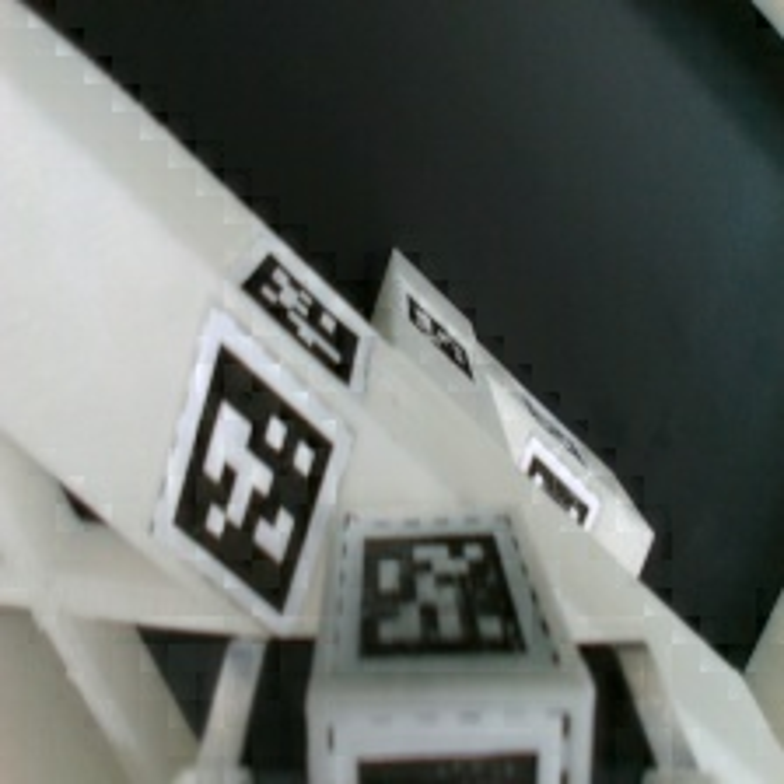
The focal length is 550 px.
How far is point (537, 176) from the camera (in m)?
0.179
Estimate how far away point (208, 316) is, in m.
0.089
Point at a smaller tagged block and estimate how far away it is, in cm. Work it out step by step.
Location: (442, 656)
Opposite edges: (316, 651), (575, 651)
Size in the image = 575 − 316 = 259 px
Real size ≈ 2.9 cm
Depth = focal length × real size ÷ size in the image = 550 × 2.9 ÷ 259 = 6.2 cm
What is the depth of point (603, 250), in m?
0.183
